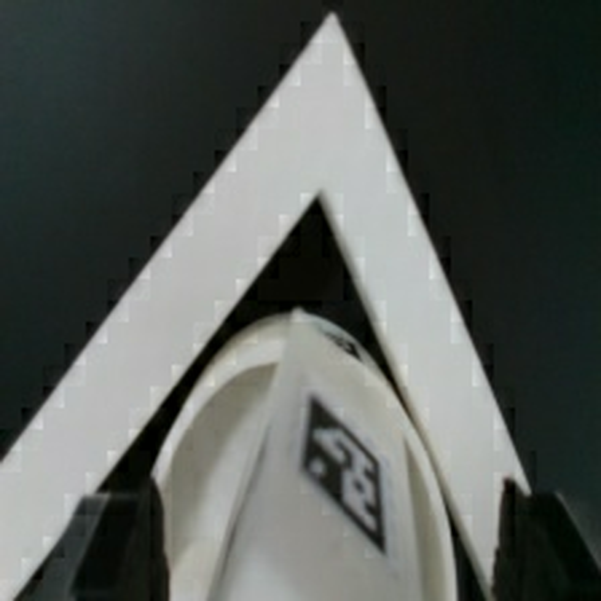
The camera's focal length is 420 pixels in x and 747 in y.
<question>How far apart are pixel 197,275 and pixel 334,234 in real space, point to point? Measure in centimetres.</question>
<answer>I'd say 5.2 cm.</answer>
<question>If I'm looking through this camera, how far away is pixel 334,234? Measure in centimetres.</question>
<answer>Its depth is about 15.5 cm.</answer>
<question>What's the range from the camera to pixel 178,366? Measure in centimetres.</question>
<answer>Roughly 12.8 cm.</answer>
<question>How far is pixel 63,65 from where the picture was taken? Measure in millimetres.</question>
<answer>Roughly 149 mm from the viewpoint.</answer>
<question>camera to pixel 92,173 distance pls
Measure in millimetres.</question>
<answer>I'd estimate 152 mm.</answer>
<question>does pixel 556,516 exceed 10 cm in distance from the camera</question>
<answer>no</answer>
